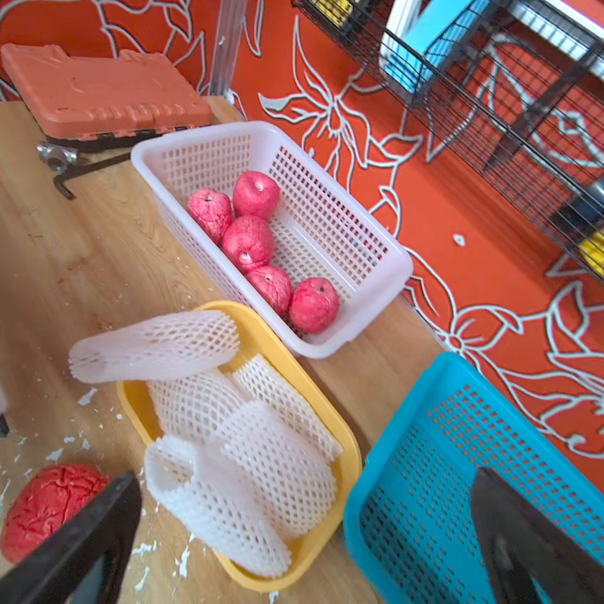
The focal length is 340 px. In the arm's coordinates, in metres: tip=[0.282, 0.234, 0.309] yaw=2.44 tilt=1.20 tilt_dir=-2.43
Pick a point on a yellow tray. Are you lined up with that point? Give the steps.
Yellow tray: at (349, 450)
Going straight down, the gripper lands at: (186, 566)
Gap right in the image ~ 0.141 m
Gap up in the image ~ 0.095 m
Image right, in the arm's axes = (cos(yaw), sin(yaw)) = (cos(2.44), sin(2.44)) = (-0.764, 0.645)
Image up, in the arm's axes = (-sin(yaw), cos(yaw)) = (-0.645, -0.764)
Move = gap right * image right + gap up * image up = 0.141 * (-0.764, 0.645) + 0.095 * (-0.645, -0.764) = (-0.169, 0.018) m
Target = tip + move = (0.282, 0.234) + (-0.169, 0.018) = (0.113, 0.252) m
Distance to move = sqrt((-0.169)**2 + 0.018**2) = 0.170 m
Lined up (within 0.02 m)? 0.170 >= 0.02, so no
